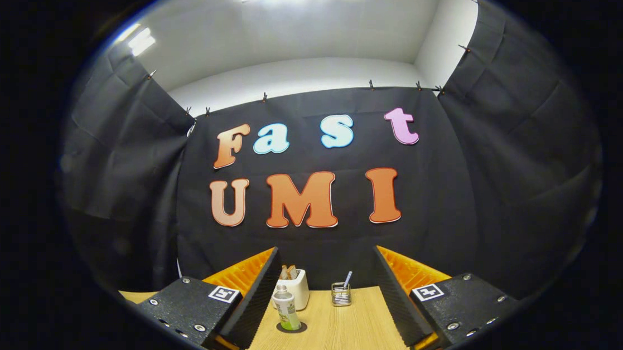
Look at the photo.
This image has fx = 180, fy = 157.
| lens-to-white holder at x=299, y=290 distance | 0.51 meters |
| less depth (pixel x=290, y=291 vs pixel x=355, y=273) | Pixel x=290, y=291 |
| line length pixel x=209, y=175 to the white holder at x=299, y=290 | 0.96 meters |
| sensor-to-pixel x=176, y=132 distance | 1.24 meters |
